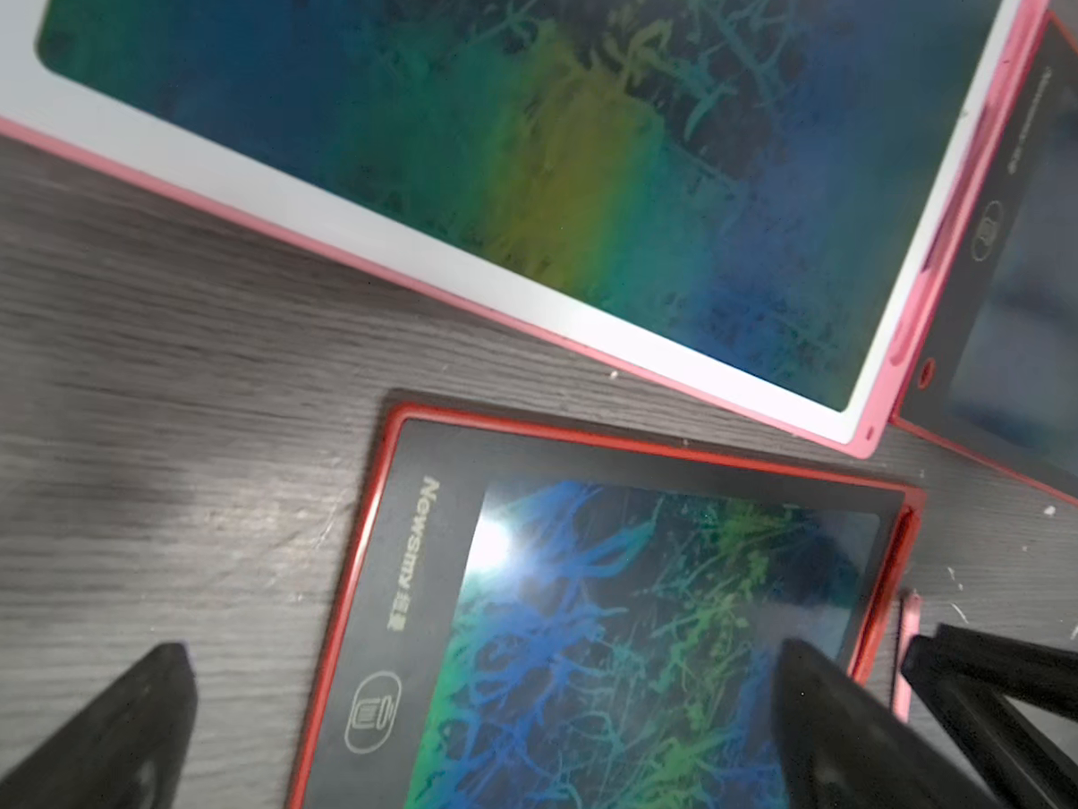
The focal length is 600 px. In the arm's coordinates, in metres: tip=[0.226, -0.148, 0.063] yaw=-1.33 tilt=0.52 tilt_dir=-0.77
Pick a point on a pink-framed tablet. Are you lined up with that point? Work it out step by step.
Pink-framed tablet: at (612, 80)
Where the gripper would land: (374, 544)
Error right in the picture: about 0.060 m
Error up in the picture: about 0.097 m
Picture right, in the arm's axes = (cos(yaw), sin(yaw)) = (cos(-1.33), sin(-1.33)) = (0.238, -0.971)
Picture up, in the arm's axes = (-sin(yaw), cos(yaw)) = (0.971, 0.238)
Move = error right * picture right + error up * picture up = 0.060 * (0.238, -0.971) + 0.097 * (0.971, 0.238) = (0.108, -0.035) m
Goal = tip + move = (0.226, -0.148) + (0.108, -0.035) = (0.334, -0.183) m
Length of the move = sqrt(0.108^2 + (-0.035)^2) = 0.114 m
Lined up (within 0.02 m)? 0.114 >= 0.02, so no
